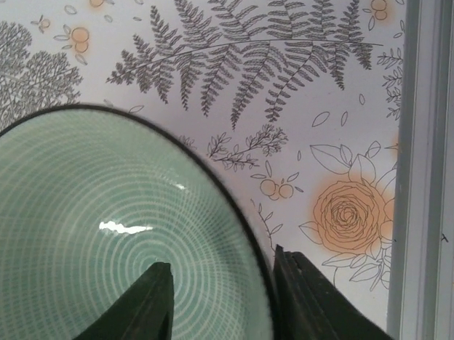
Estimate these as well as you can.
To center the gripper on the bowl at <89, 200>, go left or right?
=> left
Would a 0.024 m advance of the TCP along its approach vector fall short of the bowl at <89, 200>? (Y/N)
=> Y
